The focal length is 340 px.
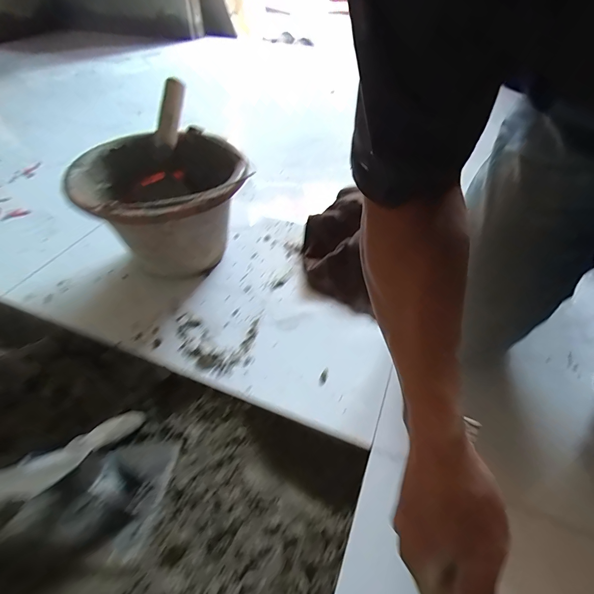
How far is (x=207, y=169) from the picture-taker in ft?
2.11

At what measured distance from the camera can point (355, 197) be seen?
1.962 feet

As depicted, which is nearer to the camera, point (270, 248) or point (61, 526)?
point (61, 526)

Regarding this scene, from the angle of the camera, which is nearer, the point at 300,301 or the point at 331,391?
the point at 331,391

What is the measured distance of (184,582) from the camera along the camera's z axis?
31.1cm

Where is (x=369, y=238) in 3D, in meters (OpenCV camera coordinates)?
(0.059, -0.048, 0.279)

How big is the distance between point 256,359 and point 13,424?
30.4 cm

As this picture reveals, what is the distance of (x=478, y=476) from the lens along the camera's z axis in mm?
222

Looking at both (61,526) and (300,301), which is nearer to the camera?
(61,526)

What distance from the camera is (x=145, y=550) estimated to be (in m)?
0.30

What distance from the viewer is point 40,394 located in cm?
44.9

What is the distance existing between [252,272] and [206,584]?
409 millimetres

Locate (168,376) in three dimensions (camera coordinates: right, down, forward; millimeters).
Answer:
(-172, 107, 460)

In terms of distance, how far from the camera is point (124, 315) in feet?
1.90

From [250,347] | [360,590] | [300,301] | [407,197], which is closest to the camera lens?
[407,197]

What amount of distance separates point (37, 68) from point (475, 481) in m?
2.00

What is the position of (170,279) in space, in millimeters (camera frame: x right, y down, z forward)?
(-206, -29, 560)

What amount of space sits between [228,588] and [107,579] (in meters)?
0.11

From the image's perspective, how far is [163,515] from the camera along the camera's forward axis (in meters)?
0.32

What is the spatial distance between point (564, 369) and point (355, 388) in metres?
0.29

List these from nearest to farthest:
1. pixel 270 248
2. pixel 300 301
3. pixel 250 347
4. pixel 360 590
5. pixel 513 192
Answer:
1. pixel 360 590
2. pixel 513 192
3. pixel 250 347
4. pixel 300 301
5. pixel 270 248

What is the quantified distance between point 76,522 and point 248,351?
249 mm

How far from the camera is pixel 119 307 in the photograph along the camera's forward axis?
570 millimetres
